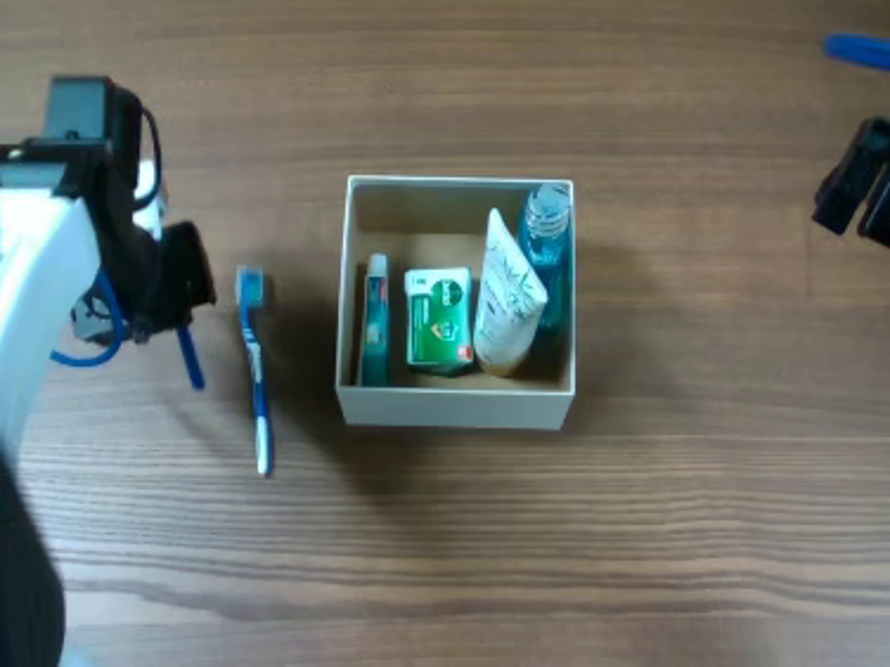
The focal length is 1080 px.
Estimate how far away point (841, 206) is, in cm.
63.2
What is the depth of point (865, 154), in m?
0.623
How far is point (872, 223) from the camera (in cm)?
60.7
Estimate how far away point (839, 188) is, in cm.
62.5
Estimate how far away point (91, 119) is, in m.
0.683
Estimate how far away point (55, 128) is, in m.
0.682
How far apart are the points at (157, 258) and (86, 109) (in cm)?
11.3
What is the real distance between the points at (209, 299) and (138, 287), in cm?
5.7
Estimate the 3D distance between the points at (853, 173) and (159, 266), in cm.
45.5
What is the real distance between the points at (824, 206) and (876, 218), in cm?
3.4
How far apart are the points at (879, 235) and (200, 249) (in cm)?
45.8
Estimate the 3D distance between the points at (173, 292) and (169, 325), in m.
0.029
